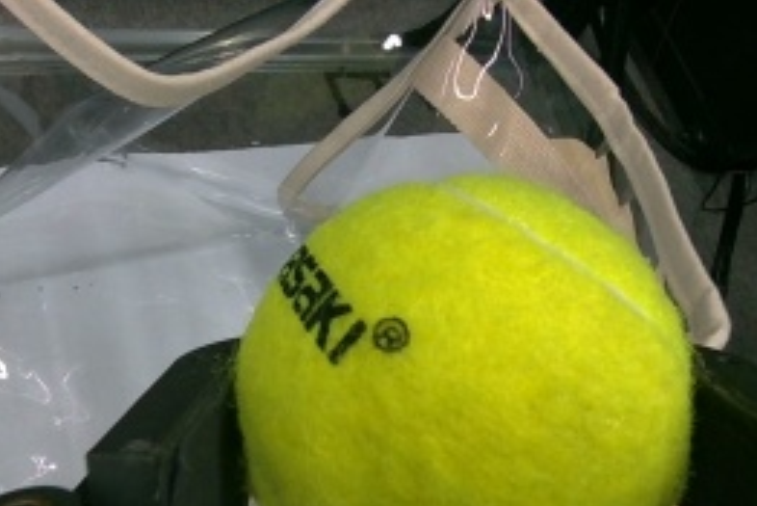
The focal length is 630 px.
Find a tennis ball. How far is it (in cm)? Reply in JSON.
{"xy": [460, 368], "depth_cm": 6.9}
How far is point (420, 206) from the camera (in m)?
0.080
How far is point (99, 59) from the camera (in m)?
0.150
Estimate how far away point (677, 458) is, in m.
0.076
